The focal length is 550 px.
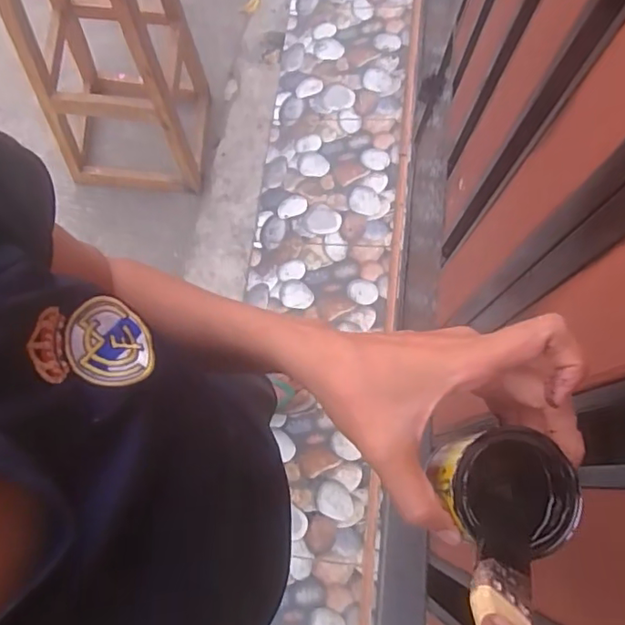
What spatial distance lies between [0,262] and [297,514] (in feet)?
3.996

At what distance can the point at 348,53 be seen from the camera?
1.729 metres

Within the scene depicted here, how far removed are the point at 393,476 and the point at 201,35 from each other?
5.950ft

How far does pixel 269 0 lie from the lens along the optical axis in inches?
71.71

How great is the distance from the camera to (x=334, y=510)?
130.7 cm

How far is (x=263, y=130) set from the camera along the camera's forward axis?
1683 millimetres

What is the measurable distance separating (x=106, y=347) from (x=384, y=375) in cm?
12.7

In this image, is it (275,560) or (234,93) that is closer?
(275,560)

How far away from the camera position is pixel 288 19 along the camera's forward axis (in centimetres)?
180.8

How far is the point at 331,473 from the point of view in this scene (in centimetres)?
133.4

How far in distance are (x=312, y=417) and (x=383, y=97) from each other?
96.0 centimetres

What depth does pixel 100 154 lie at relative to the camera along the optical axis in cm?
163.1

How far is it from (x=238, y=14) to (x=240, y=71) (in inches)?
8.97

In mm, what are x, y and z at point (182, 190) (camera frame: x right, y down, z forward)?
(-386, -357, 1642)

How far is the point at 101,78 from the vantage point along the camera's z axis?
166.0 cm

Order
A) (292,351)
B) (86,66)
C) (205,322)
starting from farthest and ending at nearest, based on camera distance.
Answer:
(86,66)
(205,322)
(292,351)

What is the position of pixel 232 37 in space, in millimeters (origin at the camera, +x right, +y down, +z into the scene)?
(-255, -867, 1775)

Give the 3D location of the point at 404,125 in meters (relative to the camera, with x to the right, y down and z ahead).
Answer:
(0.261, -0.532, 1.597)

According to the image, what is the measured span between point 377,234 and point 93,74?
0.951 m

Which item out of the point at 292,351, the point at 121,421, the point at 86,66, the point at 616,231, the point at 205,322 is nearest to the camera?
the point at 121,421

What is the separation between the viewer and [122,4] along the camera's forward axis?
41.75 inches

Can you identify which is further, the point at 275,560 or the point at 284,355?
the point at 275,560

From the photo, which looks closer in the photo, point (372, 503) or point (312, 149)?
point (372, 503)
